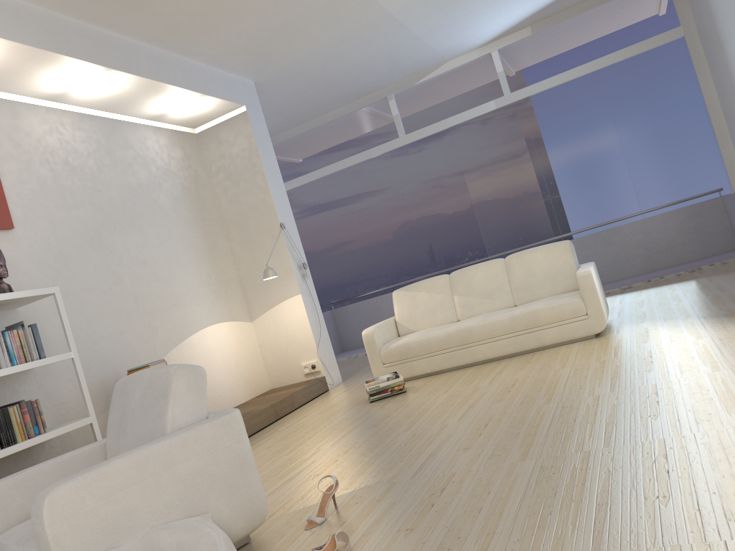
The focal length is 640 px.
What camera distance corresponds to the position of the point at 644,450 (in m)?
2.51

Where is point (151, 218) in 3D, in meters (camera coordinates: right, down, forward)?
(-2.09, -0.55, 6.16)

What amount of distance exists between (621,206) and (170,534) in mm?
7101

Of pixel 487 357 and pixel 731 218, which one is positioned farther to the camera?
pixel 731 218

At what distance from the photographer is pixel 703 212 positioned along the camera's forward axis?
7658mm

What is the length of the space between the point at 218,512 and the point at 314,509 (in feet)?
1.44

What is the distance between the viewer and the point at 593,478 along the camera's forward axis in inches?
93.6

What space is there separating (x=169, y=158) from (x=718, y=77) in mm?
6073

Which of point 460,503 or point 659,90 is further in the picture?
point 659,90

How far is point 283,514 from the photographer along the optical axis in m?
3.05

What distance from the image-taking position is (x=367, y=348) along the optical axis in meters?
6.03

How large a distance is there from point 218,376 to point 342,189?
8.03 meters

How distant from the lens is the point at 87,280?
525 centimetres

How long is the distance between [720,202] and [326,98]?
5.12 m

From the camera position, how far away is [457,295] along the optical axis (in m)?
6.27

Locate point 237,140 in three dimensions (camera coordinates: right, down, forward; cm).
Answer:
(-143, -149, 702)

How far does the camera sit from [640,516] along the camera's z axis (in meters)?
1.97

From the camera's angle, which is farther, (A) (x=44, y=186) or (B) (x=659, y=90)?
(B) (x=659, y=90)

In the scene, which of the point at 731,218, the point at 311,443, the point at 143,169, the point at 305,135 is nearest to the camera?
the point at 311,443

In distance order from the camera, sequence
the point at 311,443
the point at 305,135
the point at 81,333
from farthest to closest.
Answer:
the point at 305,135, the point at 81,333, the point at 311,443

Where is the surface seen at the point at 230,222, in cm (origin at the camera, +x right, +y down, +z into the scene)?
(-154, -60, 716)

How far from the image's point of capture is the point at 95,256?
17.7 ft

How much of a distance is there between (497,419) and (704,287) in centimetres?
374
